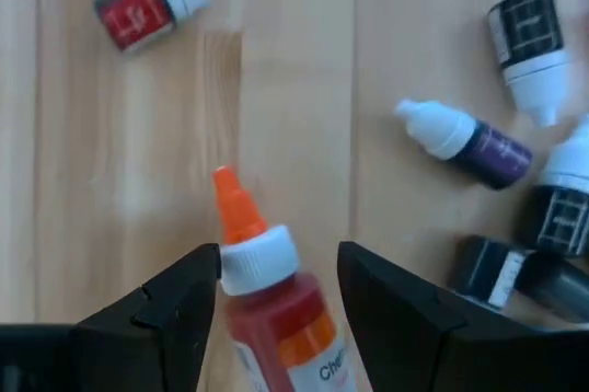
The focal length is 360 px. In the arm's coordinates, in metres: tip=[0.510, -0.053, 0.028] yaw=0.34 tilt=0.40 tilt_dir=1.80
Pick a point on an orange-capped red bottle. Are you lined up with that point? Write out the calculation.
Orange-capped red bottle: pixel (267, 294)
Going straight down, the gripper lands at: (279, 259)
Gap right in the picture ≈ -0.003 m
Gap up in the picture ≈ -0.012 m
Picture right, in the arm's axes = (cos(yaw), sin(yaw)) = (cos(0.34), sin(0.34)) = (0.943, 0.333)
Picture up, in the arm's axes = (-sin(yaw), cos(yaw)) = (-0.333, 0.943)
Move = gap right · picture right + gap up · picture up = -0.003 · (0.943, 0.333) + (-0.012) · (-0.333, 0.943) = (0.001, -0.012) m
Goal = tip + move = (0.510, -0.053) + (0.001, -0.012) = (0.511, -0.065) m
Length of the move = √(0.001² + (-0.012)²) = 0.012 m
Lined up (within 0.02 m)? 0.012 < 0.02, so yes
